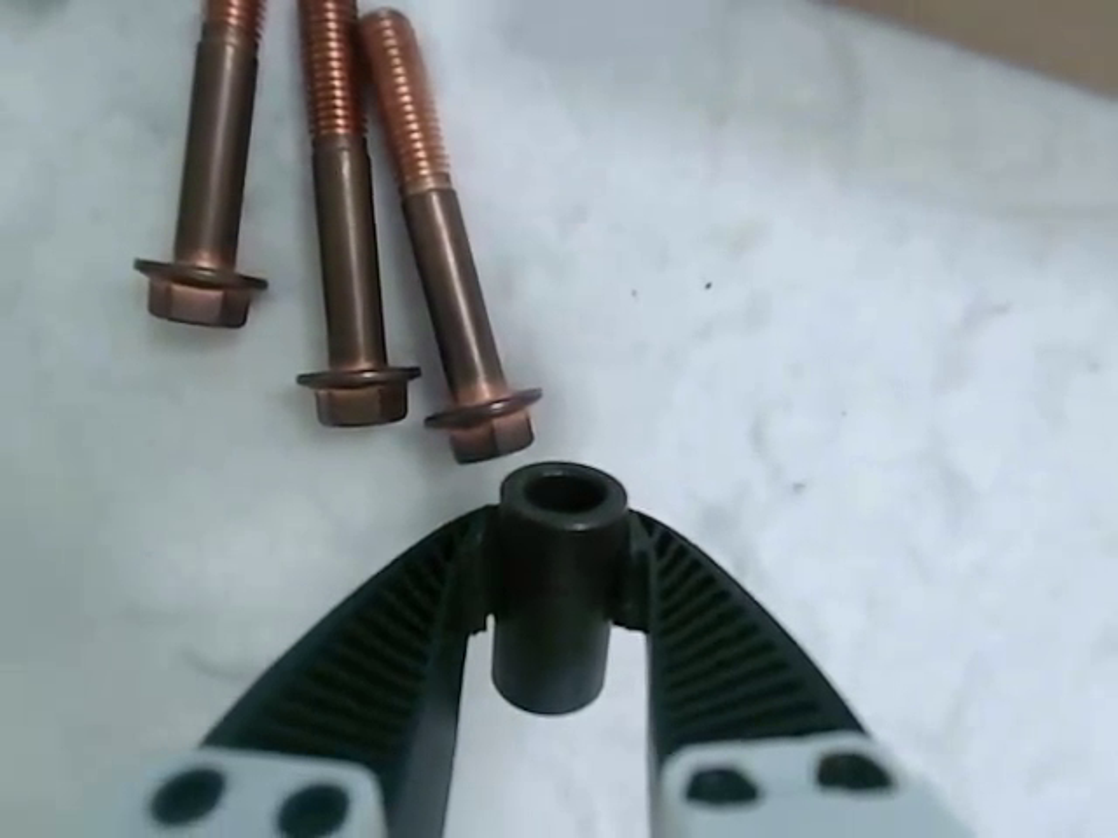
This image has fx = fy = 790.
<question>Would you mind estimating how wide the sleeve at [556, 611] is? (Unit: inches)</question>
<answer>Approx. 0.9 inches</answer>
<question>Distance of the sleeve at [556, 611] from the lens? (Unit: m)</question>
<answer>Approx. 0.117 metres</answer>
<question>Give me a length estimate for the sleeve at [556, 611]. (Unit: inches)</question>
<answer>Approx. 1.6 inches</answer>
